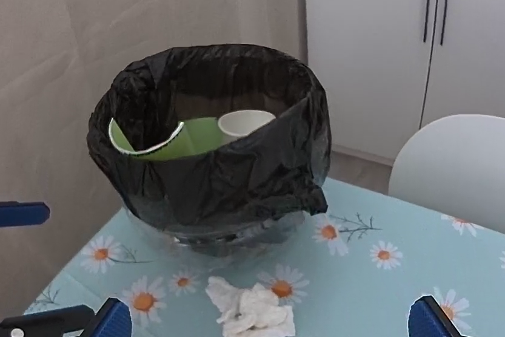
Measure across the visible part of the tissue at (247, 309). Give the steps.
Real size ~ 6.3 cm
Opposite edges: (222, 328), (272, 291)
Apparent size = sqrt((272 - 222)**2 + (328 - 291)**2) = 62 px
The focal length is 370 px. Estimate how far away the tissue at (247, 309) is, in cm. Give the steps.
Depth = focal length * real size / apparent size = 370 * 6.3 / 62 = 37.6 cm
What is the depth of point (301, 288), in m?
0.408
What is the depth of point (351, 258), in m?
0.430
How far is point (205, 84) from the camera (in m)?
0.485
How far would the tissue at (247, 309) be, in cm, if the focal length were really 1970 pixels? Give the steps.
Depth = focal length * real size / apparent size = 1970 * 6.3 / 62 = 200.2 cm
